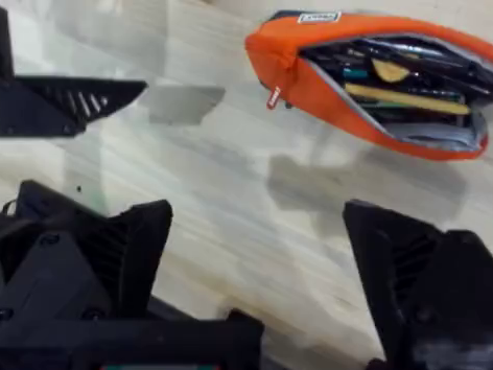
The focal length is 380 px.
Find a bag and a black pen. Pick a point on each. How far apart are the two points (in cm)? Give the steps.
Bag: at (333, 95), depth: about 30.8 cm
Black pen: at (391, 54), depth: about 33.1 cm
Difference across the image: about 6.8 cm
Depth difference = 33.1 - 30.8 = 2.3 cm
Total distance = sqrt(difference across the image^2 + depth difference^2) = sqrt(6.8^2 + 2.3^2) = 7.2 cm
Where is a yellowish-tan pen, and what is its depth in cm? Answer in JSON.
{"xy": [406, 99], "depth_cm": 33.9}
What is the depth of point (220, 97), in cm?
42.9
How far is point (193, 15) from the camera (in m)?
0.42
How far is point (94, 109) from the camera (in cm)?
27.3
